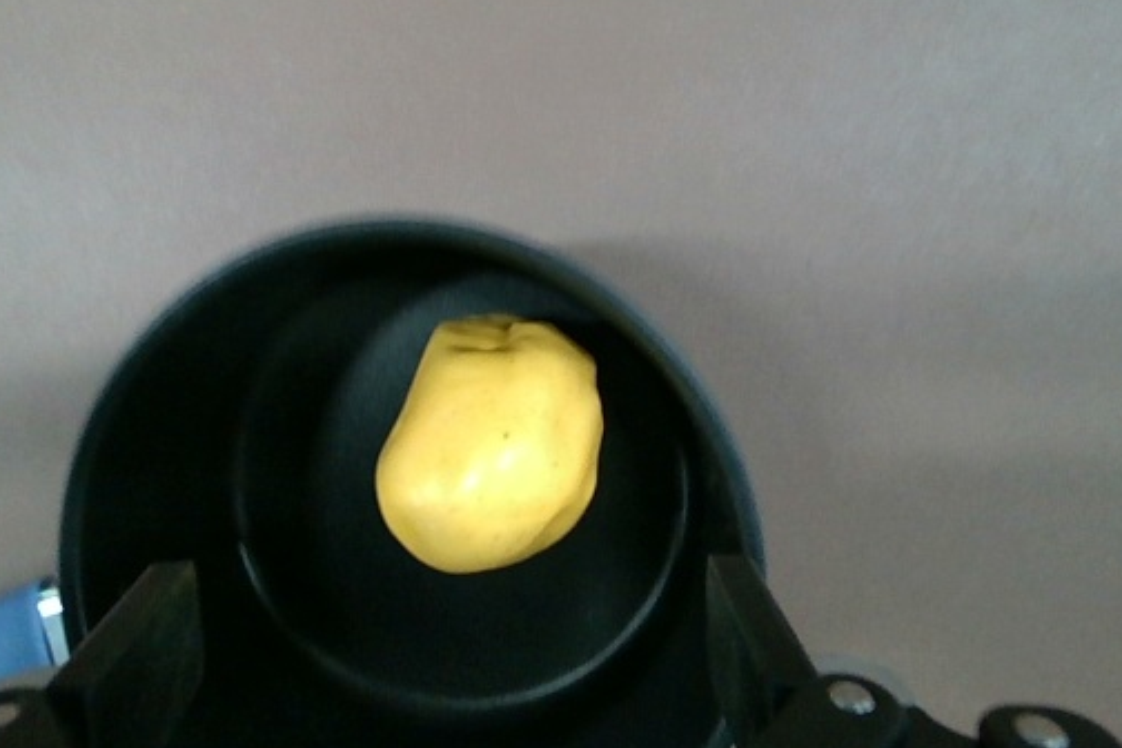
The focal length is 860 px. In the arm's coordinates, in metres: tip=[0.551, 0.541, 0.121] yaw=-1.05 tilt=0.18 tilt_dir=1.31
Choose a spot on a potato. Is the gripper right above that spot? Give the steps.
Potato: at (488, 446)
Going straight down, the gripper lands at: (489, 507)
Gap right in the image ≈ 0.000 m
Gap up in the image ≈ 0.015 m
Image right, in the arm's axes = (cos(yaw), sin(yaw)) = (cos(-1.05), sin(-1.05)) = (0.498, -0.867)
Image up, in the arm's axes = (-sin(yaw), cos(yaw)) = (0.867, 0.498)
Move = gap right × image right + gap up × image up = 0.000 × (0.498, -0.867) + 0.015 × (0.867, 0.498) = (0.013, 0.007) m
Target = tip + move = (0.551, 0.541) + (0.013, 0.007) = (0.564, 0.548) m
Distance to move = √(0.013² + 0.007²) = 0.015 m
Lined up (within 0.02 m)? 0.015 < 0.02, so yes
